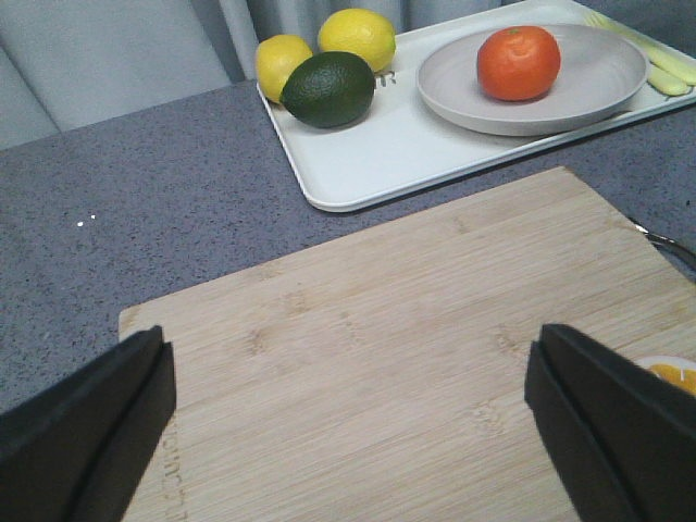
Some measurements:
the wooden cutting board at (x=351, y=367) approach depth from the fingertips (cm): 15
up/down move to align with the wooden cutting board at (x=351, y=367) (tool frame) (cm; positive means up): -10
